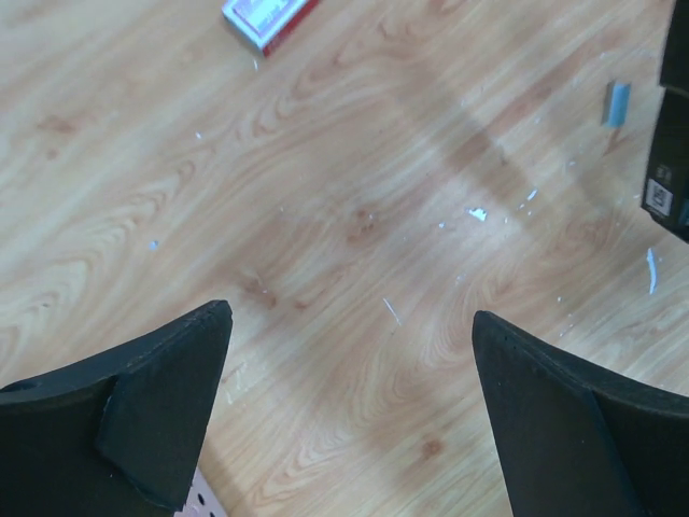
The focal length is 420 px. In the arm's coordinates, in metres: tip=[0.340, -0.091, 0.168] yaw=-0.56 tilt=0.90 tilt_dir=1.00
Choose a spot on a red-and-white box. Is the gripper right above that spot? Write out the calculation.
Red-and-white box: pixel (266, 22)
Where the gripper would land: (350, 294)
Offset right in the image ≈ -0.061 m
Offset up in the image ≈ 0.185 m
Image right, in the arm's axes = (cos(yaw), sin(yaw)) = (cos(-0.56), sin(-0.56)) = (0.847, -0.531)
Image up, in the arm's axes = (-sin(yaw), cos(yaw)) = (0.531, 0.847)
Move = offset right × image right + offset up × image up = -0.061 × (0.847, -0.531) + 0.185 × (0.531, 0.847) = (0.047, 0.189) m
Goal = tip + move = (0.340, -0.091) + (0.047, 0.189) = (0.387, 0.098) m
Distance to move = √(0.047² + 0.189²) = 0.195 m
Lined up (within 0.02 m)? 0.195 ≥ 0.02, so no
